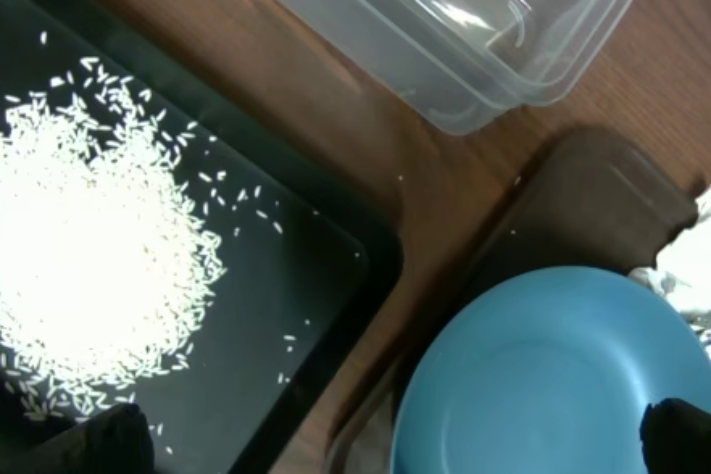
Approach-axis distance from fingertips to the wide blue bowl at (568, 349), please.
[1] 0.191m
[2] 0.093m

1

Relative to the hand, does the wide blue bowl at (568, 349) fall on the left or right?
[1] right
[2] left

1

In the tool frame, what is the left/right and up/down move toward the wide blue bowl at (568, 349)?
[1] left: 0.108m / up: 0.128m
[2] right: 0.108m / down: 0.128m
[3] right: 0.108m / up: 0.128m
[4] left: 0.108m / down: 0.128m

2

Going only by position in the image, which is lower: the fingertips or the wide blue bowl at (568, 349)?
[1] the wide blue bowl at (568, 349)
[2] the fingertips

2

